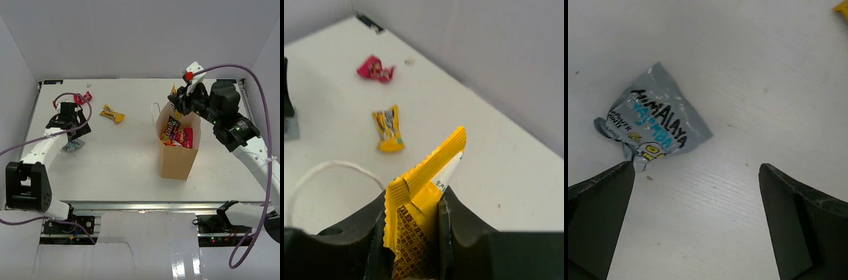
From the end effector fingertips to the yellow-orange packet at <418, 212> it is four centimetres.
